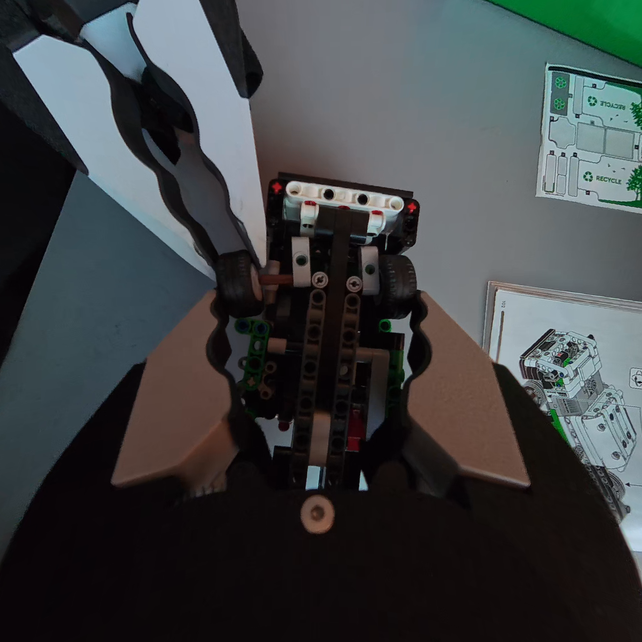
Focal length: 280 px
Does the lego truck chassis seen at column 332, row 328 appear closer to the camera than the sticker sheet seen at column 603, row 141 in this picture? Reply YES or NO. YES.
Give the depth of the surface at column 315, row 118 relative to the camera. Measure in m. About 0.223 metres from the camera.
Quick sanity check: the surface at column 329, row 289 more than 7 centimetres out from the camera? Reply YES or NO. YES.
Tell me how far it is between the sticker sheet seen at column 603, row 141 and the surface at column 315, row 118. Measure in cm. 24.7 centimetres or so.
